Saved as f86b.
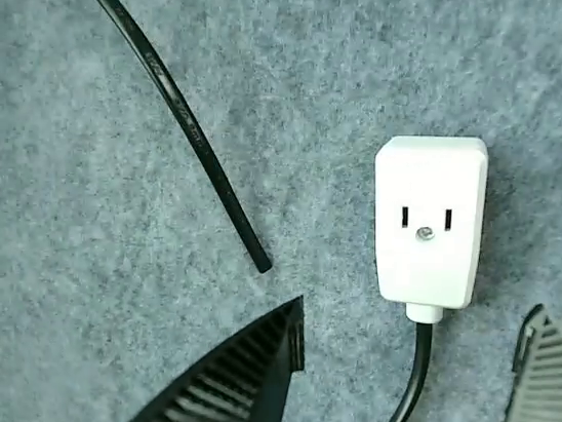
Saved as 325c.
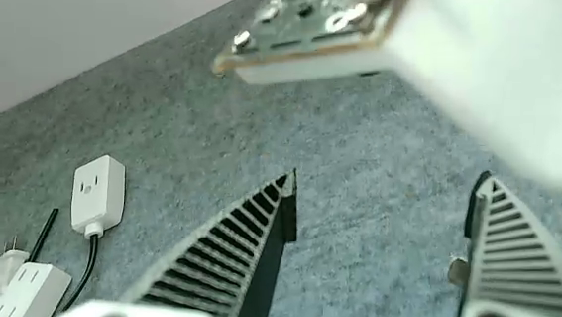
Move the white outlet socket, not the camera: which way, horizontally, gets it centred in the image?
Right
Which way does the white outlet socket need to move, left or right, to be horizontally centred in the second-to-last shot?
Left
